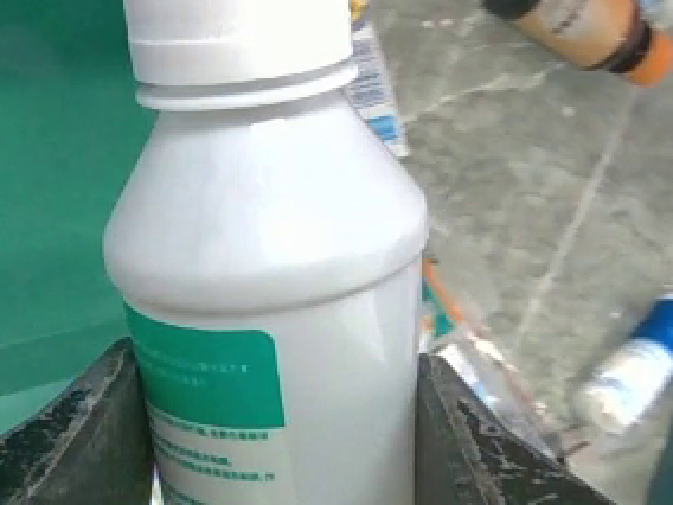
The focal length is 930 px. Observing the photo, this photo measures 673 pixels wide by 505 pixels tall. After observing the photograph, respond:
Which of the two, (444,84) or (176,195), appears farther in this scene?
(444,84)

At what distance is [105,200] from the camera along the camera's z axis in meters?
0.347

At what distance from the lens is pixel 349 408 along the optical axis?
4.77 inches

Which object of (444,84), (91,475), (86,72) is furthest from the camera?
(444,84)

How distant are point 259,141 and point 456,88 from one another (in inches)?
13.40

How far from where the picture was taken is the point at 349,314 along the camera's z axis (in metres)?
0.117

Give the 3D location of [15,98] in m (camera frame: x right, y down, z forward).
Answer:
(-0.116, -0.055, 0.333)

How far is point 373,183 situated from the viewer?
119 mm

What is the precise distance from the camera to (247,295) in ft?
0.363

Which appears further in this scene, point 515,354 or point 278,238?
point 515,354

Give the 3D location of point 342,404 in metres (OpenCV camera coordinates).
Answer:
(0.001, 0.020, 0.120)

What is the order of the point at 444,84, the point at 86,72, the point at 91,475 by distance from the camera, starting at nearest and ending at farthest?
the point at 91,475 < the point at 86,72 < the point at 444,84

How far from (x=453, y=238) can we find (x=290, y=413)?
1.056 feet

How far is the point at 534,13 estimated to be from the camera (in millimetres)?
429

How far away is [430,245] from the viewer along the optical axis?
426 mm

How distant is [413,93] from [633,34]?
0.114 m

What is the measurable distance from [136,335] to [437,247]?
0.312 metres

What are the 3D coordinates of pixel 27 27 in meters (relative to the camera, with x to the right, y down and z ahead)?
(-0.112, -0.082, 0.337)

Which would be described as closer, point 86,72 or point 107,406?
point 107,406

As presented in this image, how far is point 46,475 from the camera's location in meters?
0.093

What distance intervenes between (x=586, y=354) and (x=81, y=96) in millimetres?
278

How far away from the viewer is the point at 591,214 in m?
0.480

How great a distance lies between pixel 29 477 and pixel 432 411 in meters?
0.053
